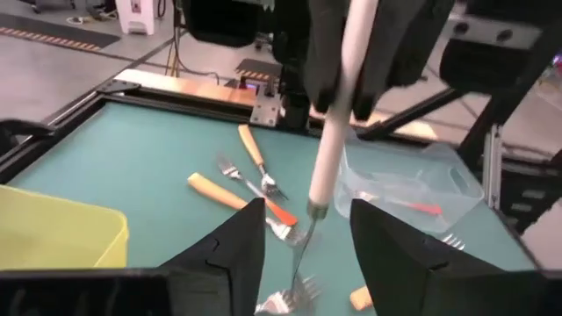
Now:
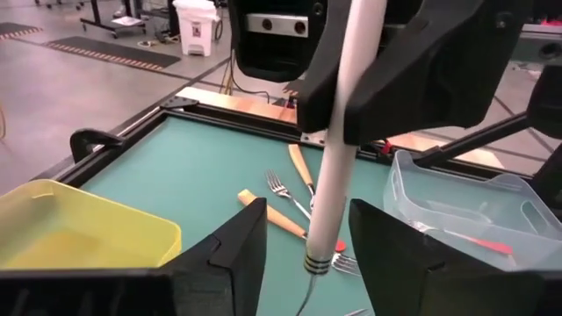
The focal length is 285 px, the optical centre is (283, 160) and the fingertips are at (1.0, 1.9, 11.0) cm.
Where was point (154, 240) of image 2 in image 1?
[98, 232]
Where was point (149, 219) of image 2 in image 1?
[90, 211]
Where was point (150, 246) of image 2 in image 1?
[93, 238]
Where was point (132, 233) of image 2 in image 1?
[72, 226]
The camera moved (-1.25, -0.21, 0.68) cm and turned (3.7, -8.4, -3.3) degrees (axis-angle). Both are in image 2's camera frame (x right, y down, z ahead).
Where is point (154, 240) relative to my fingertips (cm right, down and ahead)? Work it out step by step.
In image 1: (98, 232)
Lens distortion: small
With the camera's turn undone = (98, 232) rotated by (-3.7, 8.4, 3.3) degrees = (146, 236)
Parallax in x = 146 - 154 = -8 px, too small to triangulate
Depth by eye ≈ 29.1 cm
Right of the camera = (x - centre x) * depth / focal length = (154 - 283) * 29.1 / 285 = -13.2 cm
Down from the camera = (y - centre y) * depth / focal length = (240 - 160) * 29.1 / 285 = 8.2 cm
Offset = (right, down, depth) - fingertips = (-13.2, 8.2, 29.1) - (1.0, 1.9, 11.0) = (-14.2, 6.3, 18.1) cm
Between the fingers? no
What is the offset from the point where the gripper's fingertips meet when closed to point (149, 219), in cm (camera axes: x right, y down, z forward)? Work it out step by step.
In image 1: (90, 211)
Lens distortion: small
With the camera's turn undone = (90, 211) rotated by (-3.7, 8.4, 3.3) degrees = (141, 216)
Parallax in x = 141 - 149 = -8 px, too small to triangulate
Depth by eye ≈ 28.3 cm
Right of the camera = (x - centre x) * depth / focal length = (149 - 283) * 28.3 / 285 = -13.3 cm
Down from the camera = (y - centre y) * depth / focal length = (219 - 160) * 28.3 / 285 = 5.9 cm
Offset = (right, down, depth) - fingertips = (-13.3, 5.9, 28.3) - (1.0, 1.9, 11.0) = (-14.3, 4.0, 17.3) cm
Between the fingers? no
